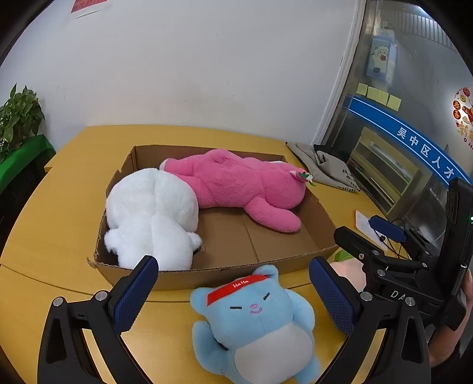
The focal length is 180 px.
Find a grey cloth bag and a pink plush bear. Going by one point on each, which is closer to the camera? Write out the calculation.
Grey cloth bag: pixel (327, 169), depth ≈ 69.3 cm
Pink plush bear: pixel (266, 190), depth ≈ 40.5 cm
Comparison: 40.5 < 69.3
Closer: pink plush bear
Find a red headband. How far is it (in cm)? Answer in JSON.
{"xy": [232, 287], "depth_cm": 21.6}
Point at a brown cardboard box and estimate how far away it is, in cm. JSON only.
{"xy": [237, 244], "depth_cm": 35.8}
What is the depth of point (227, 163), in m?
0.383
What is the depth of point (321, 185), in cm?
67.3
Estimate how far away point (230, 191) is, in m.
0.373
